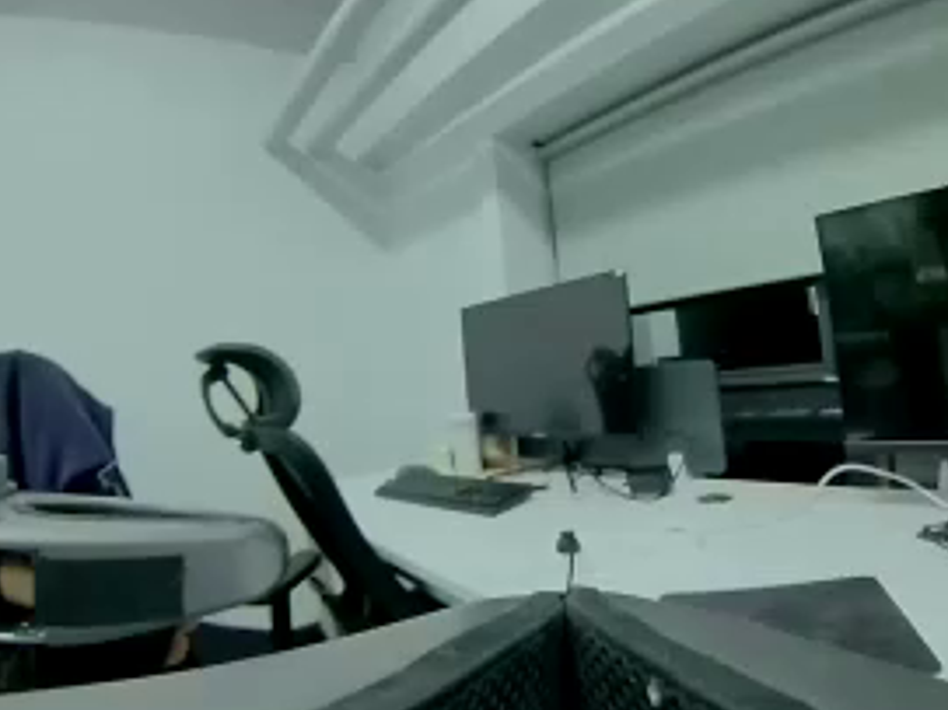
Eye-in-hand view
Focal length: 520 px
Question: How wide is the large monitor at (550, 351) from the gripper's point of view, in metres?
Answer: 0.36 metres

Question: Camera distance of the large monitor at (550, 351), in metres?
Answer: 1.23 metres

